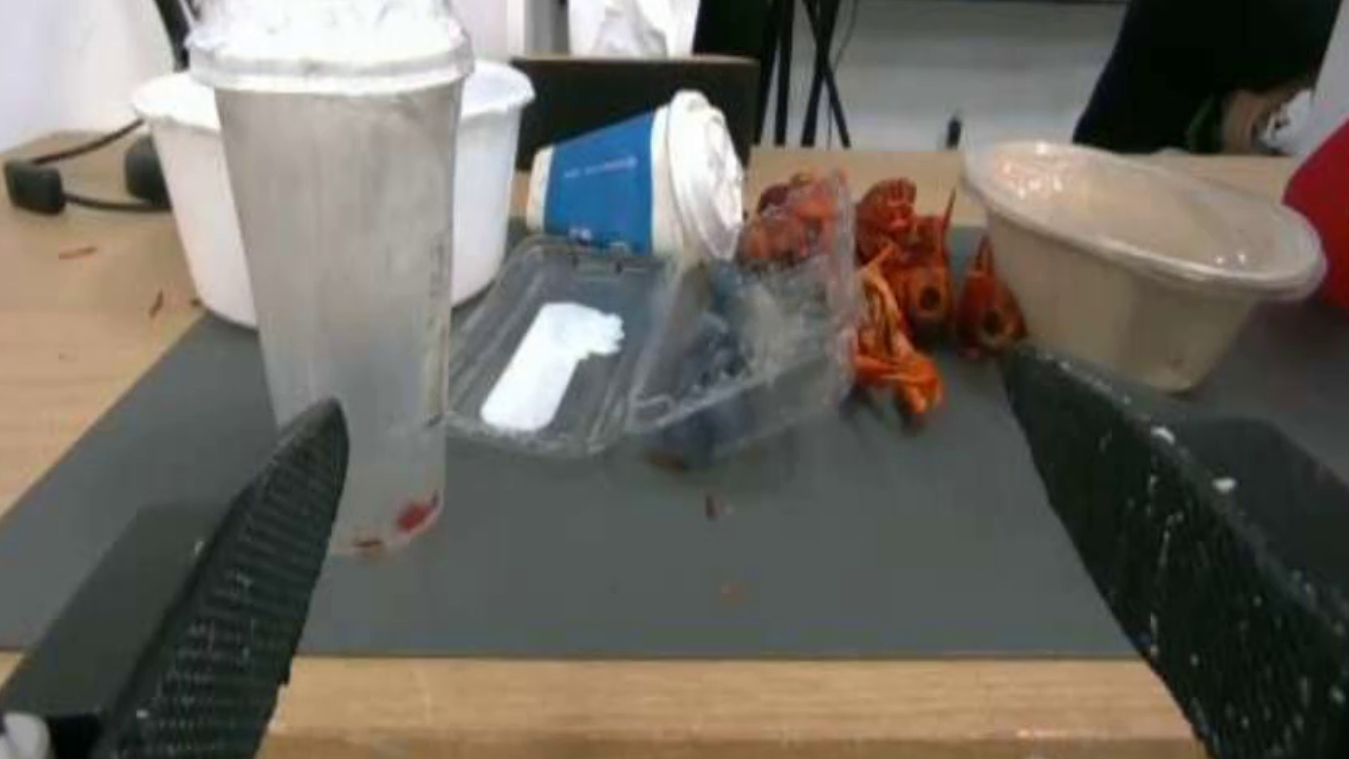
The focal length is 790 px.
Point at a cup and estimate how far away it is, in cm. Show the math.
Location: (650, 184)
Opposite edges: (541, 149), (741, 187)
Span in pixels = sqrt((741 - 541)^2 + (187 - 149)^2) = 204 px
Real span: about 13.9 cm
Distance from the camera = focal length * real span / span in pixels = 790 * 13.9 / 204 = 53.8 cm
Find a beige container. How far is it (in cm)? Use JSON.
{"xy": [1138, 265], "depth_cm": 33.9}
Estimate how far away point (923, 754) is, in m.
0.23
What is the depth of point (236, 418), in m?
0.36
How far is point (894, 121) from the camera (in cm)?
288.5
